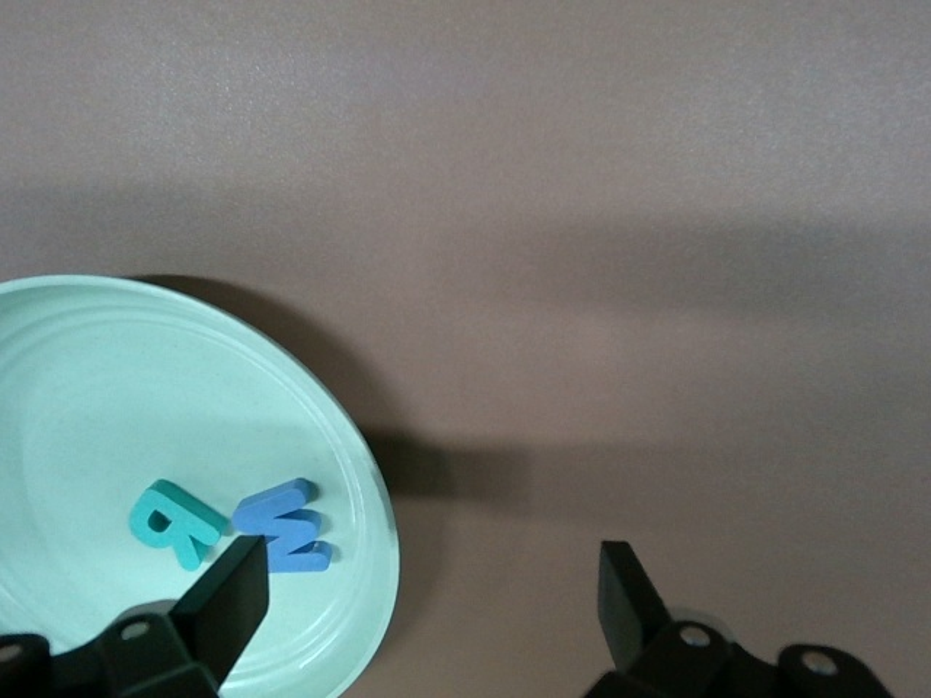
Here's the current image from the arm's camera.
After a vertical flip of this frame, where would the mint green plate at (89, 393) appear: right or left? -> left
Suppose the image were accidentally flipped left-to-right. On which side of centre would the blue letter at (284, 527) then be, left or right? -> right
